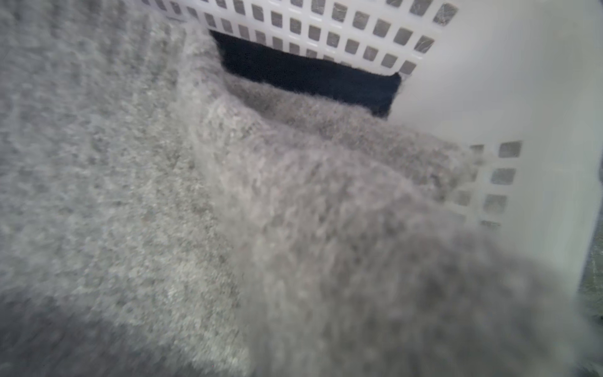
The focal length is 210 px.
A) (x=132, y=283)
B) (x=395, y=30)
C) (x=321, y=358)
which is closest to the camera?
(x=321, y=358)

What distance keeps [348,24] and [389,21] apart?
2.4 cm

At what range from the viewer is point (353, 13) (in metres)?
0.13

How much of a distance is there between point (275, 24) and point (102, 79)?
0.342 feet

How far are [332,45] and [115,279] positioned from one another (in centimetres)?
17.5

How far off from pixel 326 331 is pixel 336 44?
6.03 inches

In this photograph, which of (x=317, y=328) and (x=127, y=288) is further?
(x=127, y=288)

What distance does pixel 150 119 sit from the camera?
0.292ft

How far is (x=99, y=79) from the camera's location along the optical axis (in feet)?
0.26

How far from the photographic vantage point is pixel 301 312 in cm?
6.8

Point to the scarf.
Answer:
(228,212)

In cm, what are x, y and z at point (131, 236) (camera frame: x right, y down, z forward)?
(-7.9, 2.2, 9.8)

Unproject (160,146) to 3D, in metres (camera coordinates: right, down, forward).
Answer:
(-0.060, -0.015, 0.089)

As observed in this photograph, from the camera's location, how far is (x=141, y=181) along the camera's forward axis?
9.2cm

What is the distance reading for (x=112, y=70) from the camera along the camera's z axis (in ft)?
0.26

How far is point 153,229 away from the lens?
0.314 ft

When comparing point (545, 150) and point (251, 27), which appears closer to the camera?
point (545, 150)

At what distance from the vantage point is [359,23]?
0.13 m
